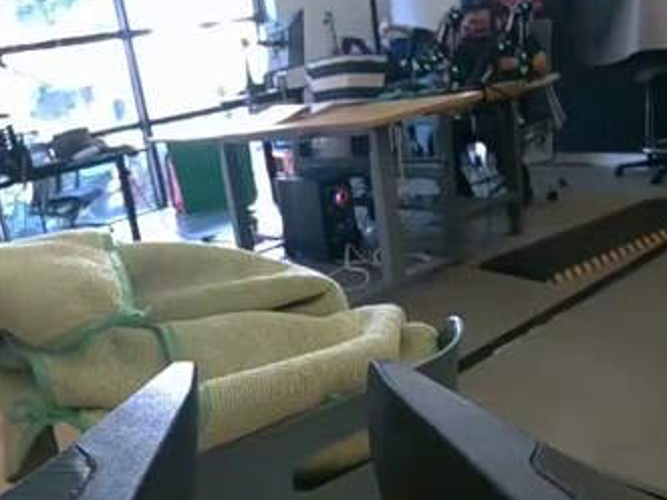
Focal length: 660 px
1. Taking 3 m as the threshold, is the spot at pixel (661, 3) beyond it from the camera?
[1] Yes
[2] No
[1]
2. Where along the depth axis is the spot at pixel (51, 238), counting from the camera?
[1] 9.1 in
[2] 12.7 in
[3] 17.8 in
[2]
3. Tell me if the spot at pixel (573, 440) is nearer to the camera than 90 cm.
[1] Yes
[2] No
[2]
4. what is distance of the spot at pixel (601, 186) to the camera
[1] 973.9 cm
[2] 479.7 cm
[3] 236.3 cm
[2]
